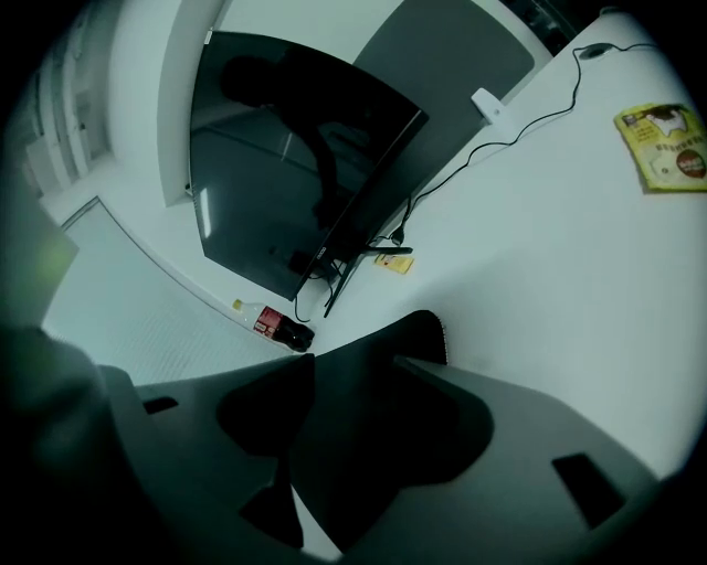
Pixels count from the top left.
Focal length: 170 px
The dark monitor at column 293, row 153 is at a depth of 206 mm.
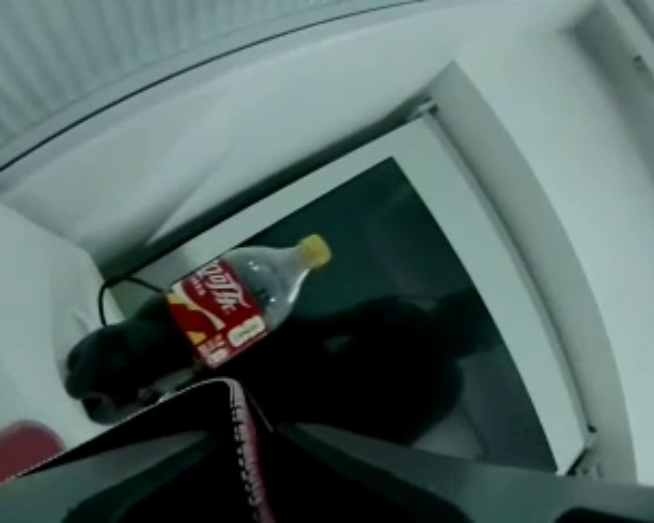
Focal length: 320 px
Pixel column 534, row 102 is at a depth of 885 mm.
